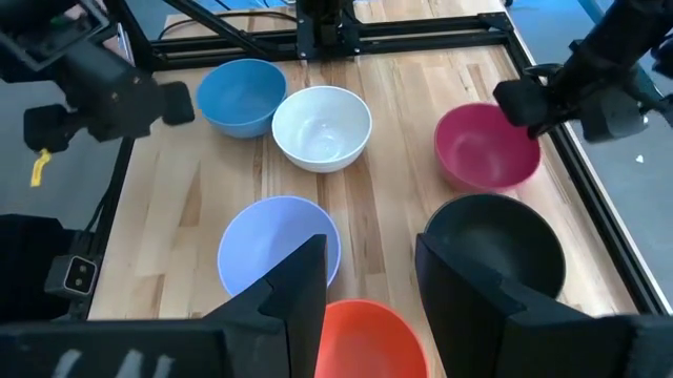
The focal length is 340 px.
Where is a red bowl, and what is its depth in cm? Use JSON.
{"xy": [489, 156], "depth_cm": 54.0}
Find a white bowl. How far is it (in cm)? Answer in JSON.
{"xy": [321, 126], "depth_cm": 57.4}
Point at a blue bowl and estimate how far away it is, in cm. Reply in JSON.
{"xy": [242, 90], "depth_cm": 60.8}
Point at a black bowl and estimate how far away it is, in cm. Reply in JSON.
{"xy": [487, 227], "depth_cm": 47.7}
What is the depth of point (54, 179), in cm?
151.9
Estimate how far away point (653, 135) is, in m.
1.687
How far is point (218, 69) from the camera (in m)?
0.577
